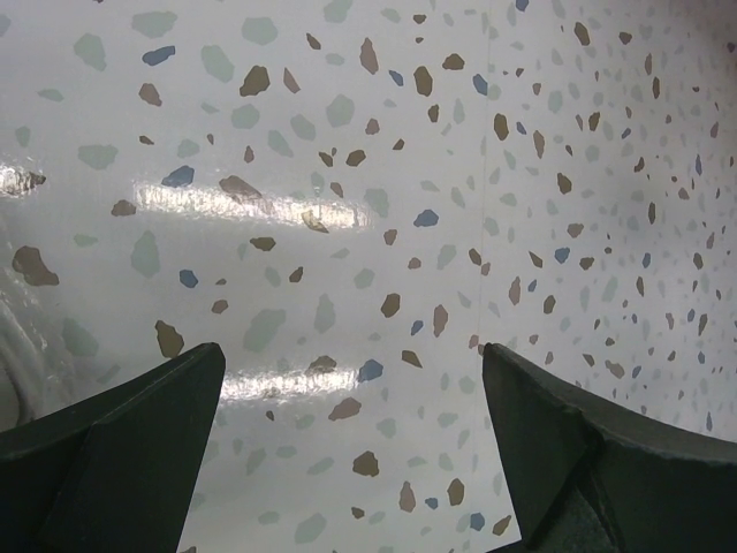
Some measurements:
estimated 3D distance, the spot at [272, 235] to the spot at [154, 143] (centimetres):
7
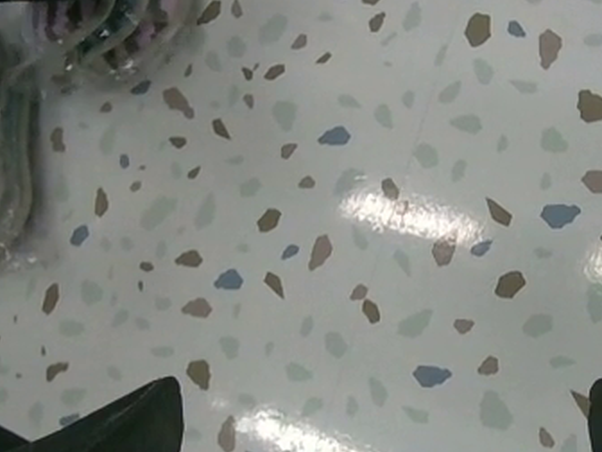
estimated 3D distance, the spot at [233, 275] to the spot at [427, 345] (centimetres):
13
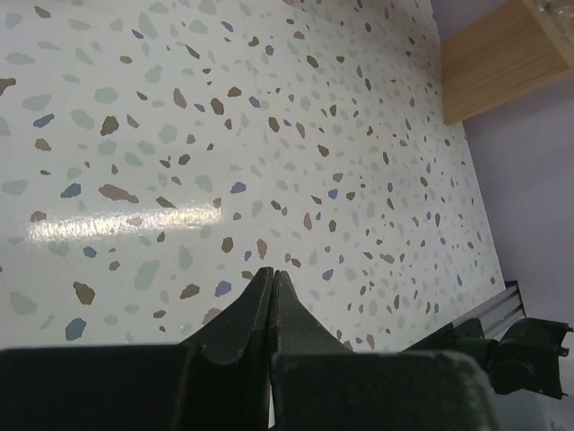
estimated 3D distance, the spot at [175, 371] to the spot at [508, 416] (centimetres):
75
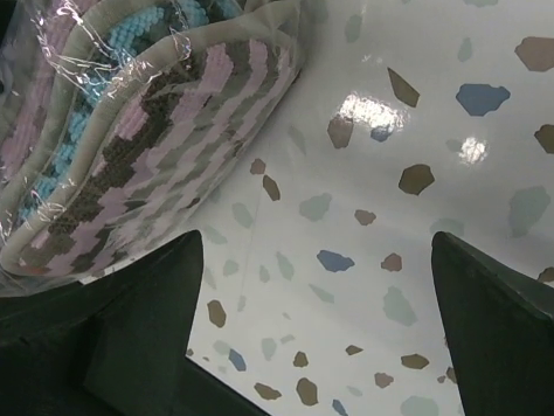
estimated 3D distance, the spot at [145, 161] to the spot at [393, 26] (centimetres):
11
